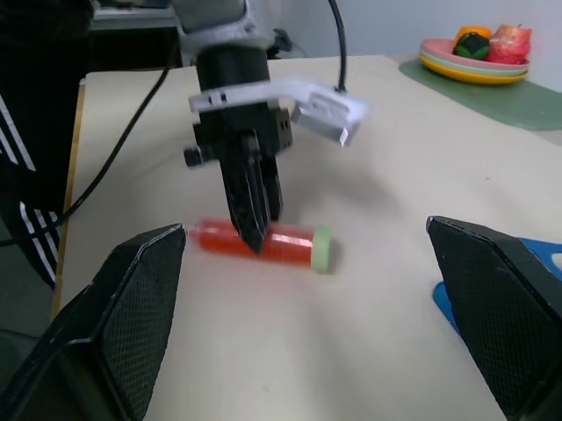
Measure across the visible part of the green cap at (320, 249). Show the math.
Actual size ≈ 3.4 cm
Edges: (319, 270), (323, 226)
Apparent size = √((323 − 319)² + (270 − 226)²) = 44 px
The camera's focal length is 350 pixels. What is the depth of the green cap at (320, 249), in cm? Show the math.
Depth = focal length × actual size ÷ apparent size = 350 × 3.4 ÷ 44 = 27.0 cm
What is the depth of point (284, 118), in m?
0.245
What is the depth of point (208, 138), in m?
0.233
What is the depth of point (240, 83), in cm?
23.0
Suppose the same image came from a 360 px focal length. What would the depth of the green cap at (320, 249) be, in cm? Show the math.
Depth = focal length × actual size ÷ apparent size = 360 × 3.4 ÷ 44 = 27.8 cm
